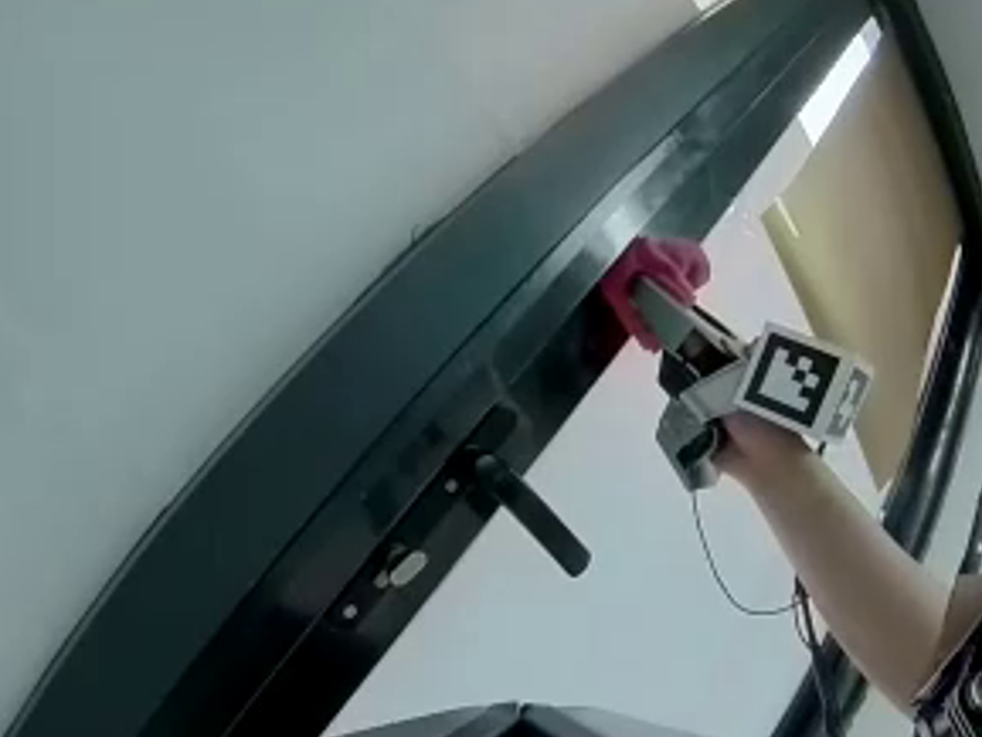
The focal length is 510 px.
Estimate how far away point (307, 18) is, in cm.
31.2
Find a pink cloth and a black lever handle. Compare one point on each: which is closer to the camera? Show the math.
Pink cloth: at (674, 263), depth ~ 41.0 cm
Black lever handle: at (491, 473), depth ~ 35.6 cm
Compare the depths: 35.6 < 41.0
Answer: black lever handle
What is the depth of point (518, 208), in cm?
33.6
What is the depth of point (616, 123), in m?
0.387
